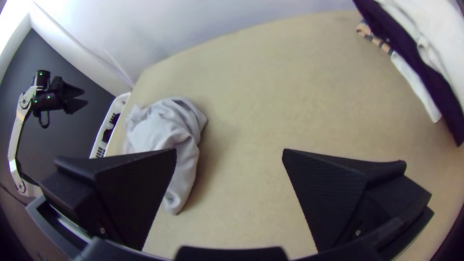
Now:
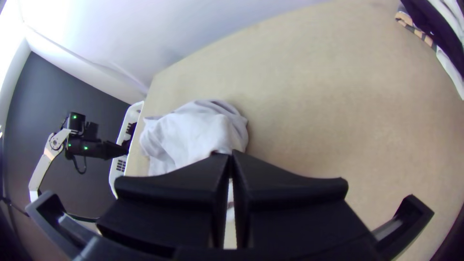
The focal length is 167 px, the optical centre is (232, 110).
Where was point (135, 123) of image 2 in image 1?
[118, 114]
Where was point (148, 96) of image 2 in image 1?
[133, 90]
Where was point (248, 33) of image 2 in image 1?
[227, 38]
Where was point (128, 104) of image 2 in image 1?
[113, 95]
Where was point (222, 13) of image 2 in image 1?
[209, 19]
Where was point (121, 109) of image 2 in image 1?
[107, 99]
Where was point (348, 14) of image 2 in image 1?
[313, 27]
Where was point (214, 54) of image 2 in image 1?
[197, 54]
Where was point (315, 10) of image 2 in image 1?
[286, 23]
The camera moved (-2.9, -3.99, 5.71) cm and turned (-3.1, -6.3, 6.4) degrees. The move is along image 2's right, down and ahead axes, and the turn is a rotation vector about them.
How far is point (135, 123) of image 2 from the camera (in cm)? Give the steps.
In image 1: (118, 114)
Lens distortion: too large to triangulate
Depth by eye ≈ 98.1 cm
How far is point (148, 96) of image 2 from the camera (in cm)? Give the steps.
In image 1: (133, 90)
Lens distortion: too large to triangulate
Depth by eye ≈ 71.5 cm
